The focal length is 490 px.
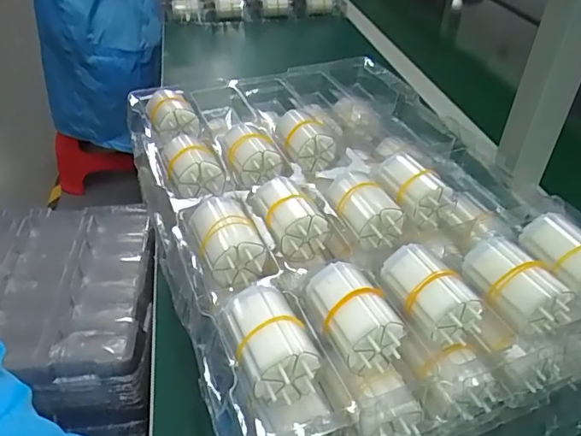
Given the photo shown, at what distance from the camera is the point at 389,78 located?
0.557 meters

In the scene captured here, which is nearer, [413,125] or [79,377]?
[413,125]

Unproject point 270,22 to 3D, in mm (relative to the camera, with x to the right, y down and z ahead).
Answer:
(-46, -447, 1123)

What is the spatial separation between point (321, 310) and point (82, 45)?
1520 mm

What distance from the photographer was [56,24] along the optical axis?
152.8 cm

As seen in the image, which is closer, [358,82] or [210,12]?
[358,82]

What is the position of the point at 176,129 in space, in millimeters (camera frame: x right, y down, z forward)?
(-105, -81, 451)

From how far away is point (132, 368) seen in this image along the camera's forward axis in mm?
573

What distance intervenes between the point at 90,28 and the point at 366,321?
1.496 meters

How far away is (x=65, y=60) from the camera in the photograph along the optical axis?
158.6 centimetres

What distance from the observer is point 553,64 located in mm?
499

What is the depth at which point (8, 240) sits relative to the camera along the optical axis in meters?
0.727

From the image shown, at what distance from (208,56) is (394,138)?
776 mm

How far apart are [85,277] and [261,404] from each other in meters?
0.510

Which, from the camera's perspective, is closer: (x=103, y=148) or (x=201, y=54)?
(x=201, y=54)

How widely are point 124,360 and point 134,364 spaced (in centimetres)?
1.3

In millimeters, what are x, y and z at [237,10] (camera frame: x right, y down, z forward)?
(-123, -477, 1131)

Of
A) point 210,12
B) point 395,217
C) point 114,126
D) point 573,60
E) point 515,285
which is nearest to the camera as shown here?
point 515,285

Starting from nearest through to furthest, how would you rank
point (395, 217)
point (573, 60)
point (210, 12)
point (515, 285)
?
point (515, 285), point (395, 217), point (573, 60), point (210, 12)

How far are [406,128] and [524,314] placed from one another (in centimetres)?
27.3

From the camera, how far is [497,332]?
0.981 feet

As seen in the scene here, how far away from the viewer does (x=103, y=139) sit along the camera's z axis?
1.740 metres

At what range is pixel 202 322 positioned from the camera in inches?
11.57
